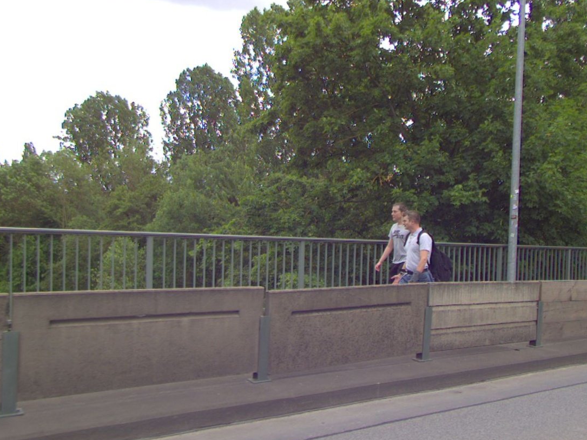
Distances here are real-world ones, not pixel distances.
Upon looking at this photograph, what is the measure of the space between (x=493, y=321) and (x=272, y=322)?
332cm

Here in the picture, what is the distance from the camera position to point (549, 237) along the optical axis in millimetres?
13006

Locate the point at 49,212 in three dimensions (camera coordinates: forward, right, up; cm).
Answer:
(6250, -2951, 95)

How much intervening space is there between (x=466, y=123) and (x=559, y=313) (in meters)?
6.43

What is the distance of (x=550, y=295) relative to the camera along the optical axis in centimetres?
746

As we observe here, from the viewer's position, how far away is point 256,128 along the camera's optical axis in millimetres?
14417

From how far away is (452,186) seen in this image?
437 inches

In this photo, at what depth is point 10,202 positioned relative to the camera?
65.1m

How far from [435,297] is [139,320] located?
3.48 metres

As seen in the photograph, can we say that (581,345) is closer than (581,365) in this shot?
No

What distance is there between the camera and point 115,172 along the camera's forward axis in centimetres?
5550

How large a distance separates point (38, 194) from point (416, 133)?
60.5m

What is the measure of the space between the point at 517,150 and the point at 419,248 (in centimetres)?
563

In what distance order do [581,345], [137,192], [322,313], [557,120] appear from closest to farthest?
[322,313], [581,345], [557,120], [137,192]

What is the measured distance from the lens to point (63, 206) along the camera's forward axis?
58.7 meters

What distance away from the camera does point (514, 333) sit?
22.9ft

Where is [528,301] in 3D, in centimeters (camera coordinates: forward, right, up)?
(719, 307, -104)

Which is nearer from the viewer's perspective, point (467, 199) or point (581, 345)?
point (581, 345)

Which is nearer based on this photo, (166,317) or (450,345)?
(166,317)

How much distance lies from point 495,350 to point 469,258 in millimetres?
4203

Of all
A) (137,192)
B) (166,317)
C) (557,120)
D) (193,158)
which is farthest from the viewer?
(193,158)

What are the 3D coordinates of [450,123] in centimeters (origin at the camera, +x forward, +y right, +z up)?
(1261, 357, 212)

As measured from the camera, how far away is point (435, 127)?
40.5 feet
